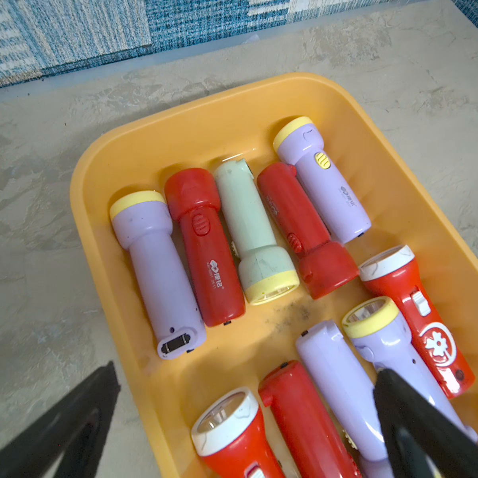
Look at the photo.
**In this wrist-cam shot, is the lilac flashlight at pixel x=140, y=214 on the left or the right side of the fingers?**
left

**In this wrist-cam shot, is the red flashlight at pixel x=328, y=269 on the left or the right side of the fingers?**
right

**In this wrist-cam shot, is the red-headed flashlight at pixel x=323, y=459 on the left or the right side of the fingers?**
right

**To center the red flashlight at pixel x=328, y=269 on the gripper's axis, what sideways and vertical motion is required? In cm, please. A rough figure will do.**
Move the gripper 6 cm right and 3 cm down.

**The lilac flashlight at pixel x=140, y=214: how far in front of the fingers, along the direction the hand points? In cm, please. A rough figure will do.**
13 cm forward.

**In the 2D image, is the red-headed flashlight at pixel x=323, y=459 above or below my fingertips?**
In the 2D image, the red-headed flashlight at pixel x=323, y=459 is below the fingertips.

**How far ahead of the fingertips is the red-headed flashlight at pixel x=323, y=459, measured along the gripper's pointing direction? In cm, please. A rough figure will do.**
About 3 cm along the axis.

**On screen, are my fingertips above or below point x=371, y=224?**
The fingertips appear below point x=371, y=224 in the camera image.

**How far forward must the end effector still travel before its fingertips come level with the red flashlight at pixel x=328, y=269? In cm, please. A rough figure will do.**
It's 12 cm.

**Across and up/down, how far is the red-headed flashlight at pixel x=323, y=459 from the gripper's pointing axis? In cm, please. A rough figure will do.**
It's 5 cm right and 12 cm down.

